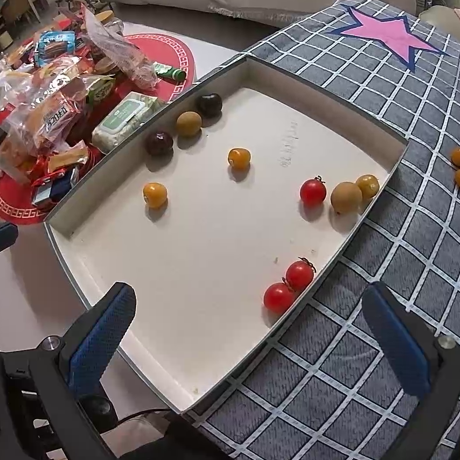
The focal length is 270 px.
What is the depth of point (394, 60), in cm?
32.5
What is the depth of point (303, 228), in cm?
21.9
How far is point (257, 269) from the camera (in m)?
0.21
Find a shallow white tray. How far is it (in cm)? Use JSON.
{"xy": [199, 264], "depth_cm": 21.2}
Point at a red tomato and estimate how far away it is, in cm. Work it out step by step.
Position in the image: (280, 297)
Endpoints: (267, 309), (288, 287)
Span in pixels = √((288 − 267)² + (309 − 287)²) = 30 px
Real span ≈ 2.1 cm
Distance = focal length × real span / span in pixels = 270 × 2.1 / 30 = 18.9 cm
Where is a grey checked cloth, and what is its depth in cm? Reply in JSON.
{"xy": [316, 407], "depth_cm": 15.8}
